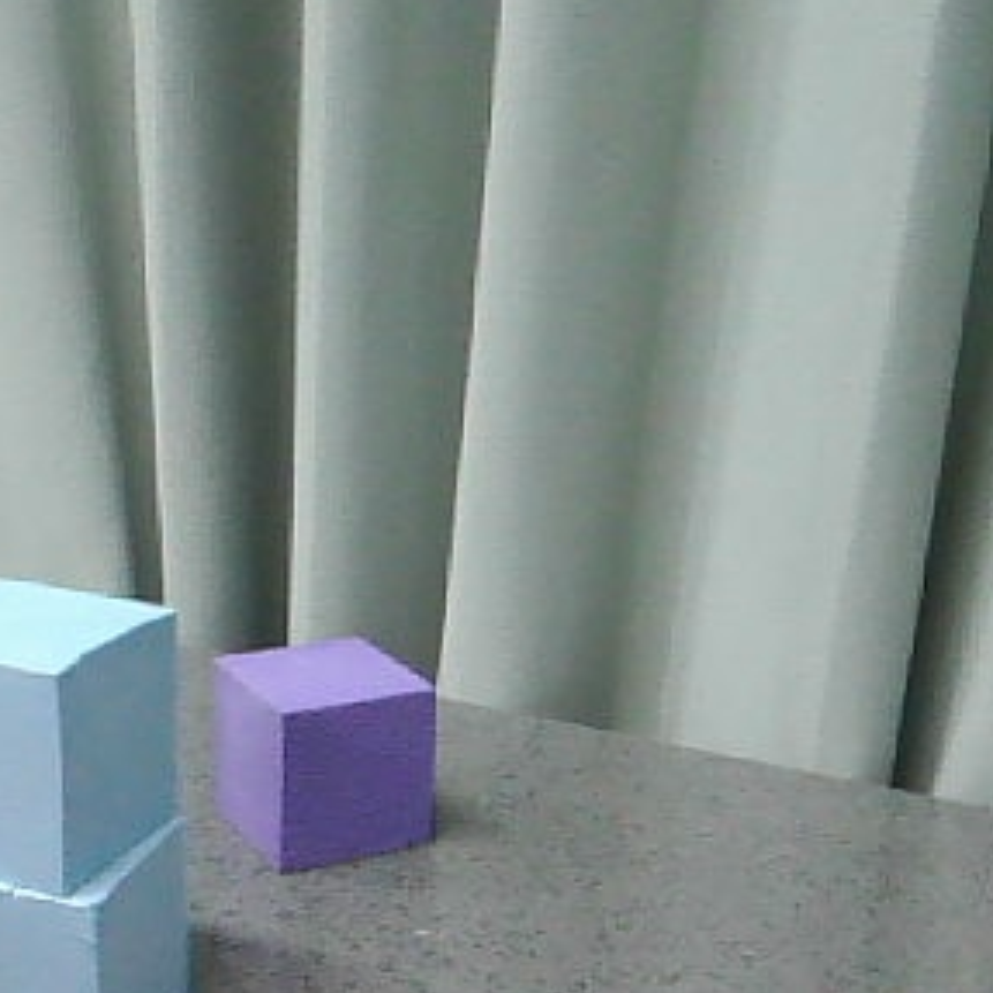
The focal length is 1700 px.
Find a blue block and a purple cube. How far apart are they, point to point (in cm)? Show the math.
Blue block: at (19, 697), depth ~ 41.8 cm
Purple cube: at (326, 728), depth ~ 57.0 cm
Difference across the image ~ 7.5 cm
Depth difference = 57.0 - 41.8 = 15.2 cm
Total distance = sqrt(difference across the image**2 + depth difference**2) = sqrt(7.5**2 + 15.2**2) = 16.9 cm
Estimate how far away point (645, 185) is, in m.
0.665
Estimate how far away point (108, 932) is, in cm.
44.1
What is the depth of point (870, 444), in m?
0.636
